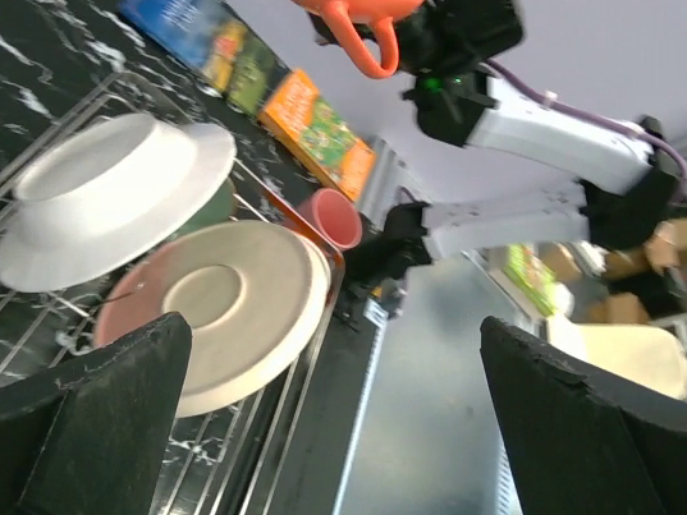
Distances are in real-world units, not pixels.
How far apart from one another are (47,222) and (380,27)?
0.260 meters

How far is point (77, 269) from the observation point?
33.0 cm

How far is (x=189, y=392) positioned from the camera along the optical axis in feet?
1.158

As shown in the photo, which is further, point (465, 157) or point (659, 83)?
point (465, 157)

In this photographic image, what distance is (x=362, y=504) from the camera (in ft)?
2.035

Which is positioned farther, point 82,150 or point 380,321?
point 380,321

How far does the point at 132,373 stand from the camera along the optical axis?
0.347 ft

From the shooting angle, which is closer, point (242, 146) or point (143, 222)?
point (143, 222)

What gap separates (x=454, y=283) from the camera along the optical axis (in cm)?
97.3

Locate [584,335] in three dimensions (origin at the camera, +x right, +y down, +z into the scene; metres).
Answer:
(1.098, 0.356, 2.269)

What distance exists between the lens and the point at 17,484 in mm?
69

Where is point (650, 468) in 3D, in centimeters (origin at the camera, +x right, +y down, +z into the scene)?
(4.2, 2.9, 6.8)

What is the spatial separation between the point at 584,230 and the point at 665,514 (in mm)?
560

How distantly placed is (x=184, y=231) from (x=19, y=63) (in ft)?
0.806

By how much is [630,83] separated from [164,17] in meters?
0.693

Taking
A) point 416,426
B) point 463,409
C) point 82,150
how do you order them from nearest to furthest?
point 82,150 → point 416,426 → point 463,409

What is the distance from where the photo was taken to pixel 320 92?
0.909 m

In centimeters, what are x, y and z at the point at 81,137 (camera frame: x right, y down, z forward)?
(-22.0, -10.1, 41.5)

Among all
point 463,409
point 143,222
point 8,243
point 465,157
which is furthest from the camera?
point 465,157

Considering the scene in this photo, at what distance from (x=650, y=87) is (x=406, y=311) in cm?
51.5

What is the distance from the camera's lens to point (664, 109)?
2.562 feet

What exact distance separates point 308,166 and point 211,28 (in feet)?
0.788

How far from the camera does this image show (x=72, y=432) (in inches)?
3.25
